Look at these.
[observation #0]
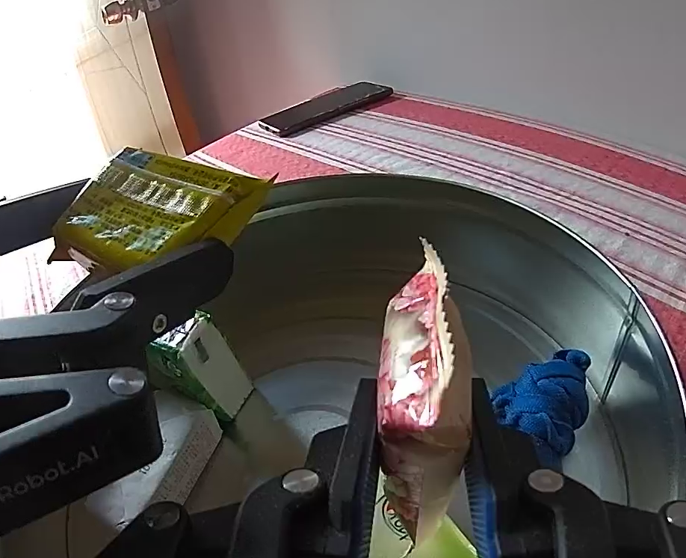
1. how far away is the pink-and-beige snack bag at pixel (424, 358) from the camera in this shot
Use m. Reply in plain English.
The pink-and-beige snack bag at pixel (424, 358) has a depth from the camera of 0.091 meters.
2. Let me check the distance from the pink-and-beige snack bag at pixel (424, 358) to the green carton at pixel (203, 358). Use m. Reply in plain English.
Going straight from the pink-and-beige snack bag at pixel (424, 358) to the green carton at pixel (203, 358) covers 0.117 meters.
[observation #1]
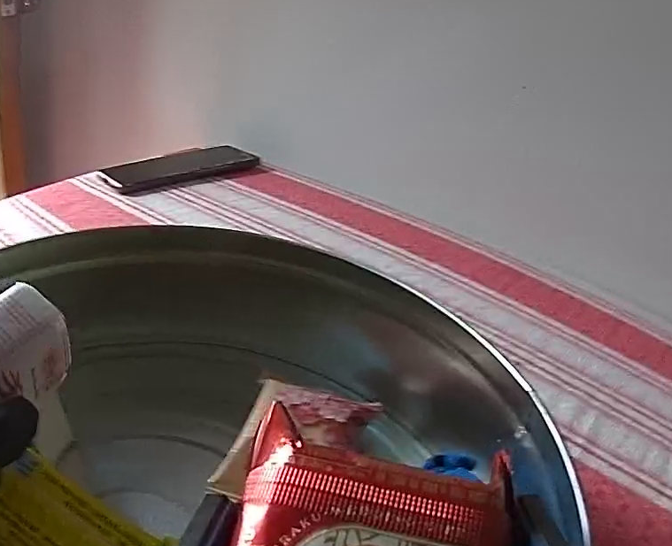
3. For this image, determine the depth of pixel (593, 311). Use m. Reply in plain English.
In camera coordinates, pixel (593, 311) has a depth of 0.358 meters.
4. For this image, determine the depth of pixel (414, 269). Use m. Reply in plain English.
Looking through the camera, pixel (414, 269) is about 0.379 meters away.
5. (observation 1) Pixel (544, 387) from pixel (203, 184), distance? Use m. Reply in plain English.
The vector from pixel (544, 387) to pixel (203, 184) has a length of 0.358 meters.
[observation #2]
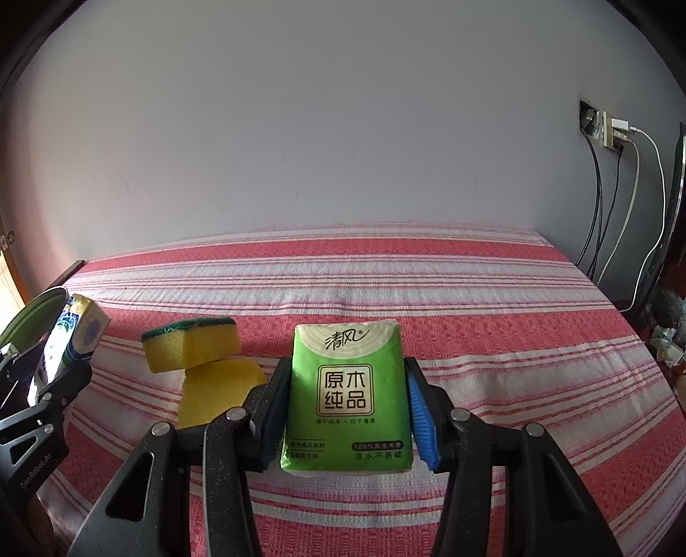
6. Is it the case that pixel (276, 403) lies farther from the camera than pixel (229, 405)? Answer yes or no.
no
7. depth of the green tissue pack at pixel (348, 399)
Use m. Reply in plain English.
The depth of the green tissue pack at pixel (348, 399) is 0.093 meters.
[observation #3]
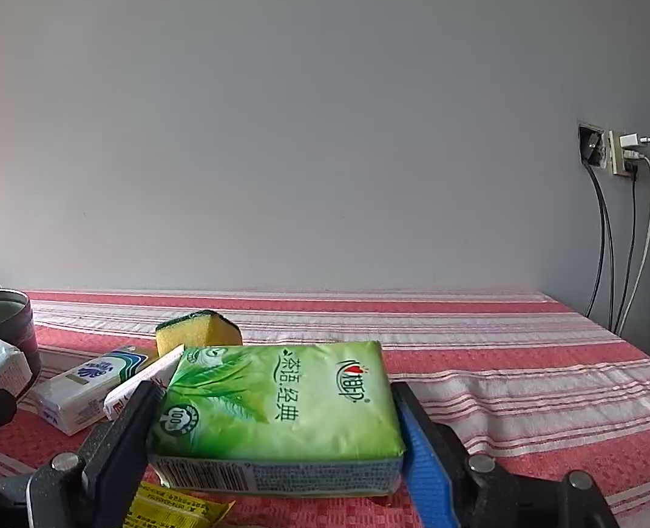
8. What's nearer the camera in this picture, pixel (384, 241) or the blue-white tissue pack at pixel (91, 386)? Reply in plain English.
Of pixel (384, 241) and the blue-white tissue pack at pixel (91, 386), the one in front from the camera's view is the blue-white tissue pack at pixel (91, 386).
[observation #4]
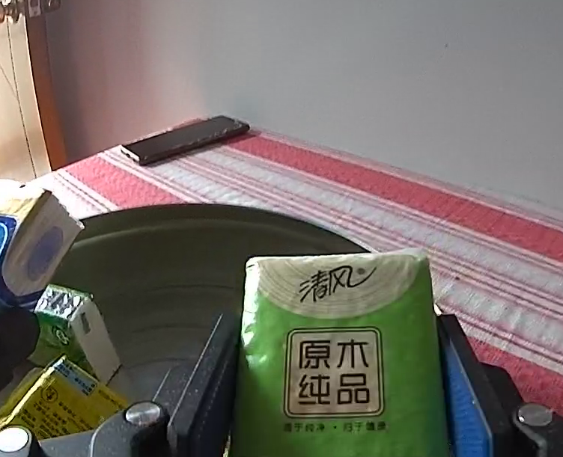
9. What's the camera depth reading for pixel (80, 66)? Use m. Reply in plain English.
The z-distance from the camera to pixel (80, 66) is 0.866 meters.
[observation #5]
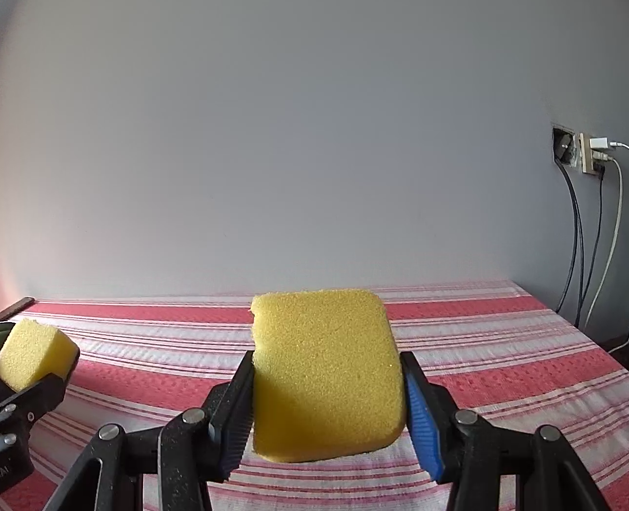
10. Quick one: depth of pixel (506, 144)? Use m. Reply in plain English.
Pixel (506, 144) appears at a camera distance of 0.403 meters.
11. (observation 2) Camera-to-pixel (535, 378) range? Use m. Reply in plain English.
Pixel (535, 378) has a depth from the camera of 0.158 meters.
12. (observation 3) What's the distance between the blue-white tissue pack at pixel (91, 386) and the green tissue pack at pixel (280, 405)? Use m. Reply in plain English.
The estimated distance from the green tissue pack at pixel (280, 405) to the blue-white tissue pack at pixel (91, 386) is 0.183 meters.
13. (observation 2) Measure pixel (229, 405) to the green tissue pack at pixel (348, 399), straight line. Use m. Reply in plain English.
The estimated distance from the green tissue pack at pixel (348, 399) to pixel (229, 405) is 0.078 meters.
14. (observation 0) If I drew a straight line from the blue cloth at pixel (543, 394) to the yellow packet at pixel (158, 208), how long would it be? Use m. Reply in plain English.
The direct distance between the blue cloth at pixel (543, 394) and the yellow packet at pixel (158, 208) works out to 0.148 meters.
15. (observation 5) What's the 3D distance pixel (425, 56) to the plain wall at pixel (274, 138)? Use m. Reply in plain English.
Taking depth into account, pixel (425, 56) and the plain wall at pixel (274, 138) are 0.272 meters apart.
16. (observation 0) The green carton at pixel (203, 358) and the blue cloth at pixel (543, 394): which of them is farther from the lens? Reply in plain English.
For the green carton at pixel (203, 358) versus the blue cloth at pixel (543, 394), the deeper object is the green carton.
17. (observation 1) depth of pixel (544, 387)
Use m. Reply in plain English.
The camera's distance to pixel (544, 387) comes out to 0.272 meters.
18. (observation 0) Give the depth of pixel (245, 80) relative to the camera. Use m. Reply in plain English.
Pixel (245, 80) appears at a camera distance of 0.800 meters.
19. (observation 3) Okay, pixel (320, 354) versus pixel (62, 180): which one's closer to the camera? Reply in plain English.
Comparing pixel (320, 354) with pixel (62, 180), the nearer to the camera is pixel (320, 354).
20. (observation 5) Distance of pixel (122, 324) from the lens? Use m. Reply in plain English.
Pixel (122, 324) has a depth from the camera of 0.381 meters.
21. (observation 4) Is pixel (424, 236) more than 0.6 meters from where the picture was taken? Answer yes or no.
no
